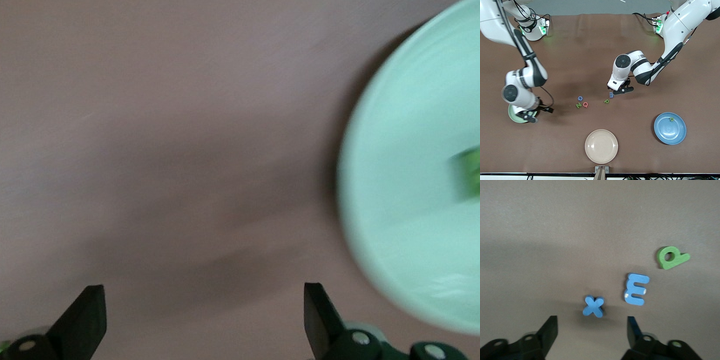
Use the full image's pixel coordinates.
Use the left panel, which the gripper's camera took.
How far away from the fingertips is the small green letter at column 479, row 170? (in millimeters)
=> 173
